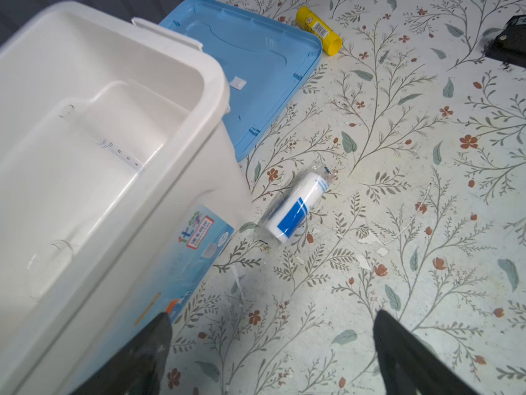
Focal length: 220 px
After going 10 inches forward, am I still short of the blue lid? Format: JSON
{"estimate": true}

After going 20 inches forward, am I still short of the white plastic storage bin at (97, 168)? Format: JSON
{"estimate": false}

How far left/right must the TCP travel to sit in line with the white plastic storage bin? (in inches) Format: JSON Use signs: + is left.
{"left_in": 8.9}

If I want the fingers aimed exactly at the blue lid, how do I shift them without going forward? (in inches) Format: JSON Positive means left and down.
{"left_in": 0.2, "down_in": -4.9}

